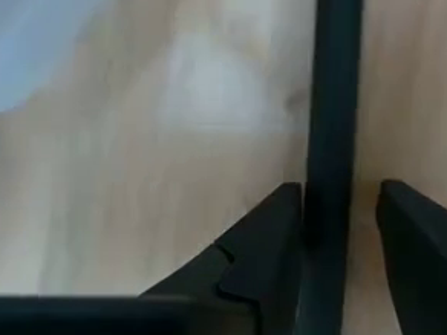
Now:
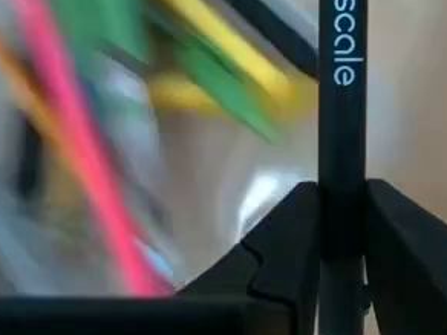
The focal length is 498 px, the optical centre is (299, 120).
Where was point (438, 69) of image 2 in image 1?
out of view
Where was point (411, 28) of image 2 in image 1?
out of view
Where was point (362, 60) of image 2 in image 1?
moved
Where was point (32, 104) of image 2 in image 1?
out of view
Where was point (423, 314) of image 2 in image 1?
on the gripper
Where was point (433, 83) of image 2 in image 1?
out of view
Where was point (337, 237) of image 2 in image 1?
on the gripper
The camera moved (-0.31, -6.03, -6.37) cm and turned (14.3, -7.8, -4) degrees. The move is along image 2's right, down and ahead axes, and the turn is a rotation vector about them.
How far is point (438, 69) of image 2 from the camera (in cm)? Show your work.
In image 1: out of view, so can't triangulate
Depth ≈ 18.1 cm
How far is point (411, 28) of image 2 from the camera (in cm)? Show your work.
In image 1: out of view, so can't triangulate
Depth ≈ 18.7 cm
